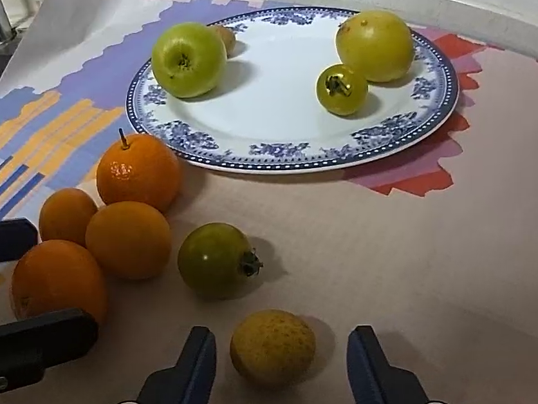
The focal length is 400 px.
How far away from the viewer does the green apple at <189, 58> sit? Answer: Approx. 219 millimeters.
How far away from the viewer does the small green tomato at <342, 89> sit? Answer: Approx. 203 millimeters.
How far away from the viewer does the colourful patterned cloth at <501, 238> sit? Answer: Approx. 162 millimeters.
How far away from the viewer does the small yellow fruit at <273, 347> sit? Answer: Approx. 118 millimeters.
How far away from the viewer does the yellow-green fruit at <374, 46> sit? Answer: Approx. 213 millimeters.
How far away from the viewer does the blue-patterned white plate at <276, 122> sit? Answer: Approx. 221 millimeters.
